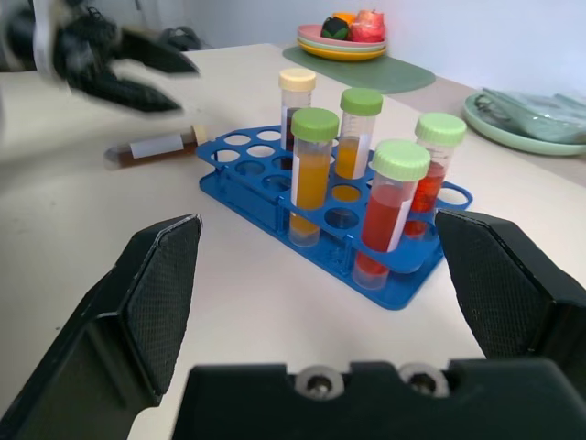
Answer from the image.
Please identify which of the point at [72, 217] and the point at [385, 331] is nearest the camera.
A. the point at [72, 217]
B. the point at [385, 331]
B. the point at [385, 331]
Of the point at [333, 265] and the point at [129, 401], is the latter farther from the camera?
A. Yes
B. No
B. No
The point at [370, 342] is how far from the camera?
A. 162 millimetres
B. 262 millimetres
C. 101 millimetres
B. 262 millimetres
